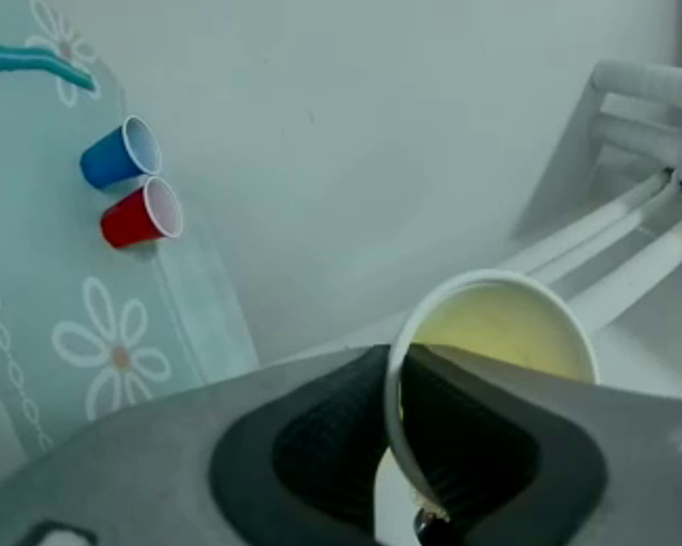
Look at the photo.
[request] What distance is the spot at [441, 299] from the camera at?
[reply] 11.5 cm
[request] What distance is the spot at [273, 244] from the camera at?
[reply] 88.7 cm
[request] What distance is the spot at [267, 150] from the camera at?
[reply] 72.8 cm
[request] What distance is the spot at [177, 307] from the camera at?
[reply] 45.9 cm
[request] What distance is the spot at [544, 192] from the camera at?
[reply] 98.1 cm
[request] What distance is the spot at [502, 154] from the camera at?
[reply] 85.4 cm
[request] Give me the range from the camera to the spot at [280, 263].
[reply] 92.6 cm
